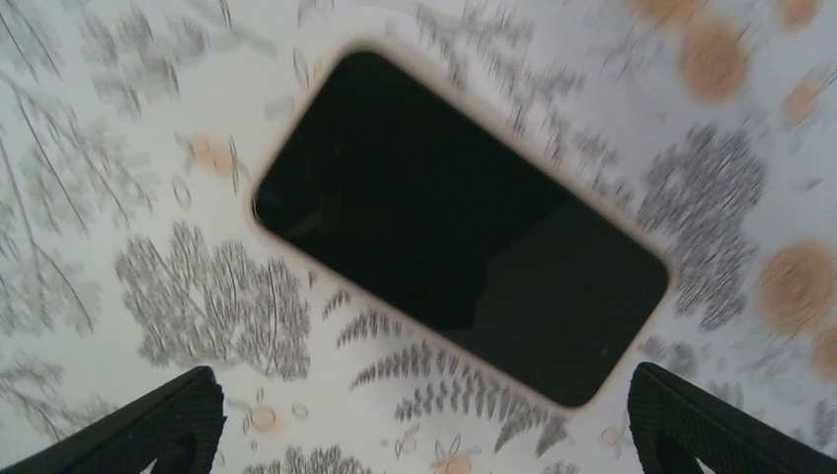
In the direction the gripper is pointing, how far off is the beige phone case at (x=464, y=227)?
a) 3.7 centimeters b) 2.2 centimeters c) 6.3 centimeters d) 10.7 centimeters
c) 6.3 centimeters

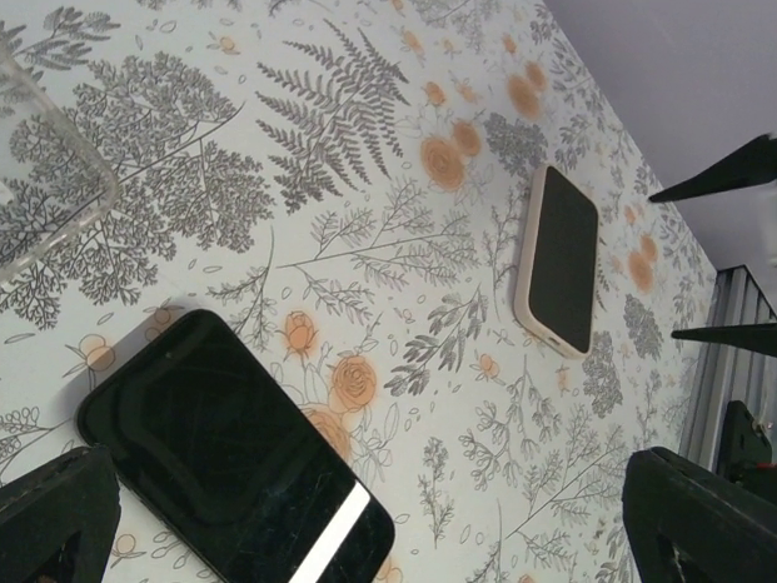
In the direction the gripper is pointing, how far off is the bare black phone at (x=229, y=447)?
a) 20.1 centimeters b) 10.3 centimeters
b) 10.3 centimeters

